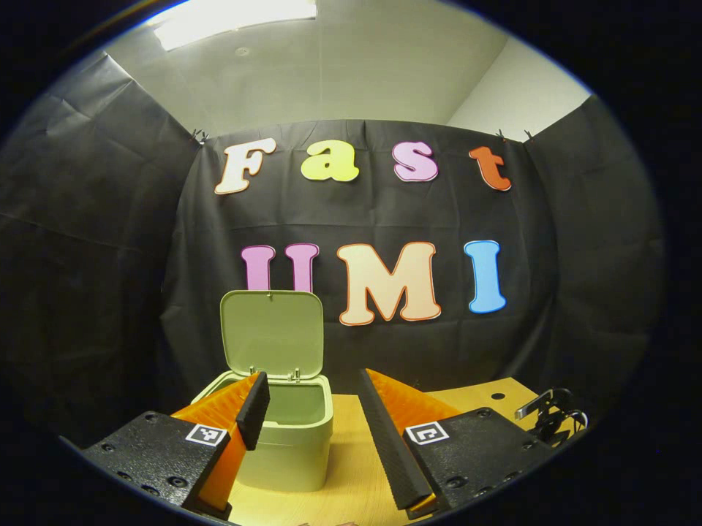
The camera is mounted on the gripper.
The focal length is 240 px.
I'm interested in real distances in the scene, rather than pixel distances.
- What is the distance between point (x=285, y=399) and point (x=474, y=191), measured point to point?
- 98.3 cm
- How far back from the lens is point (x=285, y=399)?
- 37.2 cm
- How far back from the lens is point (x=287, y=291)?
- 38.4 cm
